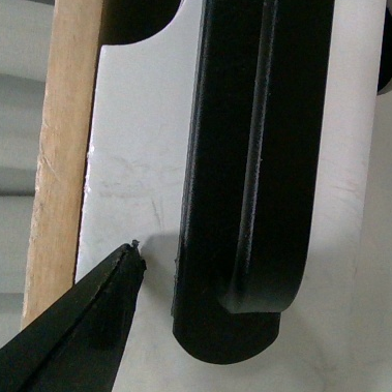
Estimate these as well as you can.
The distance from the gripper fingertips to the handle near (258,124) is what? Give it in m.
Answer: 0.030 metres
